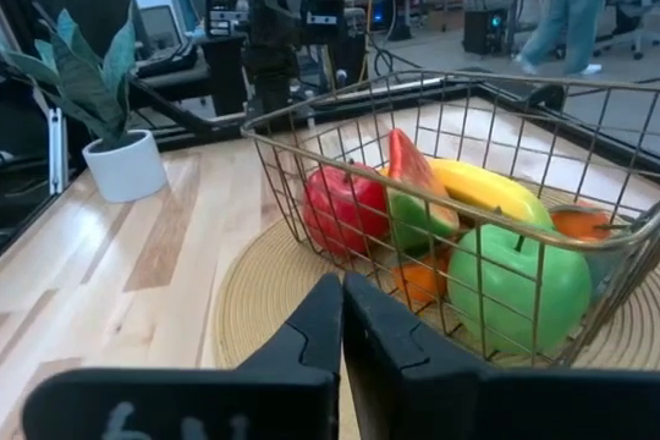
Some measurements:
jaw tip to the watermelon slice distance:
0.21 m
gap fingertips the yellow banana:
0.25 m
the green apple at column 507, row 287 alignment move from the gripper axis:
right: 0.11 m, then down: 0.06 m
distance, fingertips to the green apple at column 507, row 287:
0.16 m
